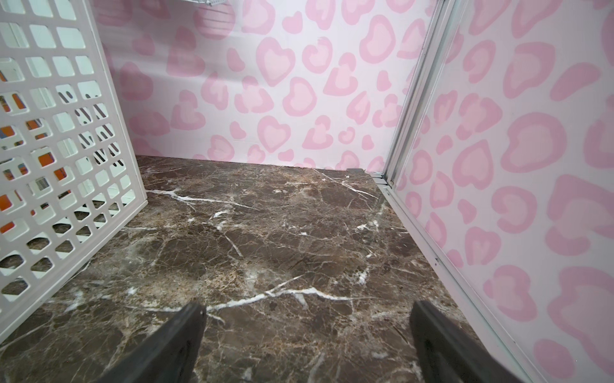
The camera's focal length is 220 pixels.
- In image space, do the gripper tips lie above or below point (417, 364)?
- Above.
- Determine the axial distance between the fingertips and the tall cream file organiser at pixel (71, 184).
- Roughly 0.125 m.
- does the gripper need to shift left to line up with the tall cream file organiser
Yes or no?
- Yes.
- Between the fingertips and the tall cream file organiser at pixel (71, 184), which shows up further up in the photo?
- The tall cream file organiser at pixel (71, 184).
